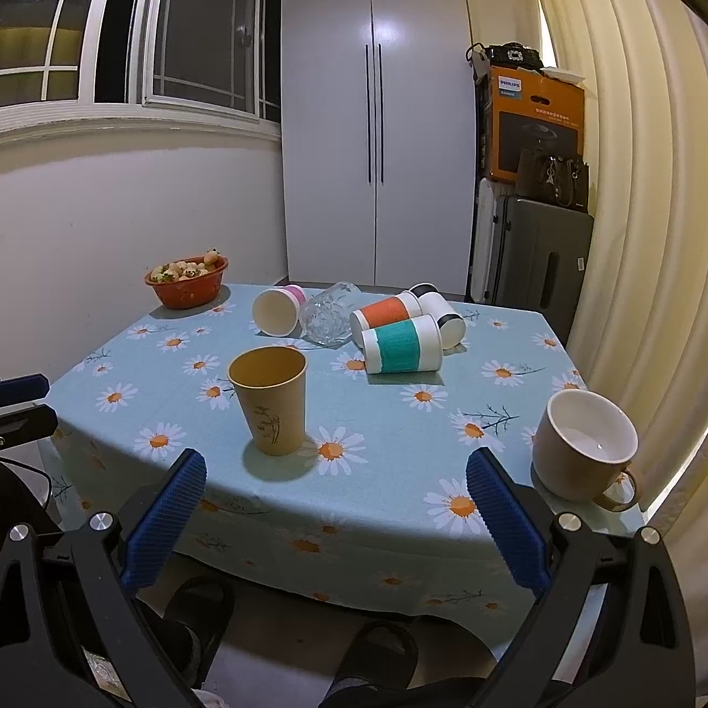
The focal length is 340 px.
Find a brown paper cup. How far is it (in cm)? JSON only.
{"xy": [272, 406], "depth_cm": 27.0}
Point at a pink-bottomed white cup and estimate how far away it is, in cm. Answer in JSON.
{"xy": [278, 310], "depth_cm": 50.1}
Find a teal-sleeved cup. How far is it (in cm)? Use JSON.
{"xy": [402, 344], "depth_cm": 38.8}
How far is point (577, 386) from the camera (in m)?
0.376
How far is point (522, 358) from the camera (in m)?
0.444
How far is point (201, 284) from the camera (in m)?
0.604
